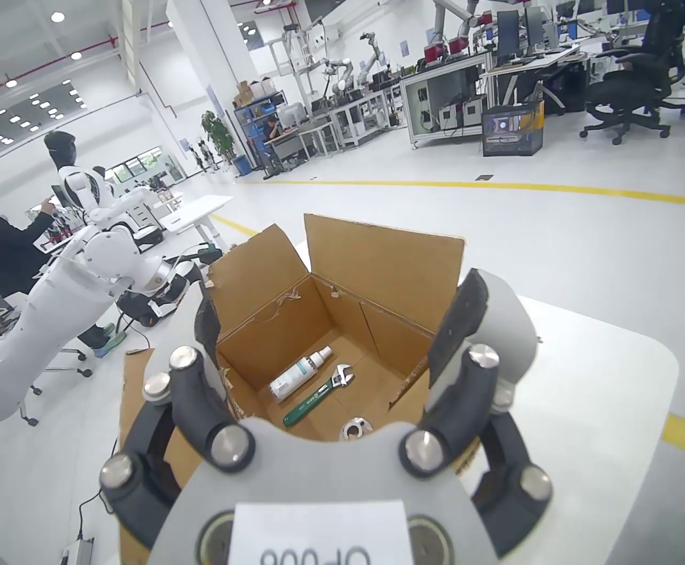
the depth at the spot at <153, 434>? About 7.2 centimeters from the camera.
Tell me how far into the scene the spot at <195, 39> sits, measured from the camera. It's 426.4 centimeters away.
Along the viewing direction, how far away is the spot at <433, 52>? Roughly 296.0 centimeters from the viewpoint.
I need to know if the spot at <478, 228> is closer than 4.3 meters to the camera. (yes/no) Yes
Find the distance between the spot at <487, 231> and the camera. 167.4 centimeters or so.
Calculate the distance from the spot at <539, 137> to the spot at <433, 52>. 179.0 centimeters
